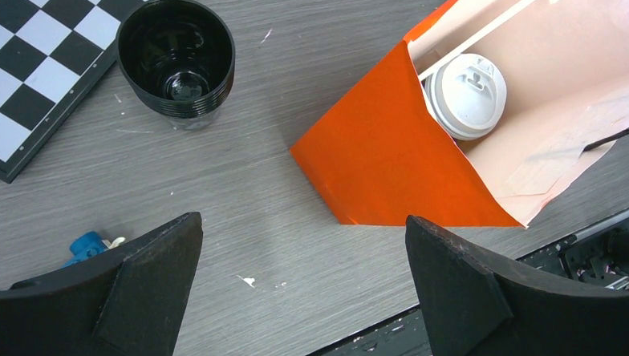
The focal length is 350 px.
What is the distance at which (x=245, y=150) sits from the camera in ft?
1.313

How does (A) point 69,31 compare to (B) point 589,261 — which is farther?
(B) point 589,261

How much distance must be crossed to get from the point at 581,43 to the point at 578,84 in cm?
3.7

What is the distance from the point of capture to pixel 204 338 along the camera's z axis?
36.1 cm

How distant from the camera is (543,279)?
0.078 meters

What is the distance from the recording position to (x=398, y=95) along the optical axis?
0.606 feet

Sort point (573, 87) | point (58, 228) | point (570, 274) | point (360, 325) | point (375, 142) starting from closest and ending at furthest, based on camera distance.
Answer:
point (375, 142) → point (573, 87) → point (58, 228) → point (360, 325) → point (570, 274)

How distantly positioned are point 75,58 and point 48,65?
0.081ft

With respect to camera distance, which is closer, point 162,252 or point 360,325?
point 162,252

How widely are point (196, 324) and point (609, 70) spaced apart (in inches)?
17.45

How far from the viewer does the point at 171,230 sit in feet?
0.390

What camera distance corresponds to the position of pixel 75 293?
0.224ft

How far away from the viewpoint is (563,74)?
0.313 m

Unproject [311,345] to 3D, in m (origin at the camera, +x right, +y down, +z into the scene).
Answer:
(-0.003, 0.190, 0.389)

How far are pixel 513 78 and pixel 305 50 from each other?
0.780 ft

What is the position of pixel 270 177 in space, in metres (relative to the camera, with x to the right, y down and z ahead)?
(-0.051, 0.000, 0.404)

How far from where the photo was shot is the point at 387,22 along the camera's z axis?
1.562 ft

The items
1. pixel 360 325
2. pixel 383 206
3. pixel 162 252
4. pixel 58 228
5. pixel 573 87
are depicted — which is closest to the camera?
pixel 162 252

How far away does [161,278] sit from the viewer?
0.108 m

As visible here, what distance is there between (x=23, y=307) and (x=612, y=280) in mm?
669

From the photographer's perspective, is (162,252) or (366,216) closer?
(162,252)

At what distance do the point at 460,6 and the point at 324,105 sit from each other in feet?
0.818

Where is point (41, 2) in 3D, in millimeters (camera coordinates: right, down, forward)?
(-279, -179, 346)
